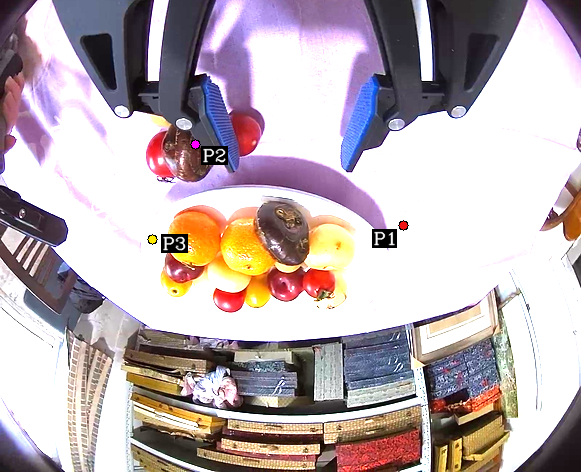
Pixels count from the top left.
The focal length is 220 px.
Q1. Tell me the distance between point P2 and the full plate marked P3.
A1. about 4.3 in

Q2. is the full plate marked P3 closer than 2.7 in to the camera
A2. no

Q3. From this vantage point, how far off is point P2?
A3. about 4.4 in

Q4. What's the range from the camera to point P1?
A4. about 7.8 in

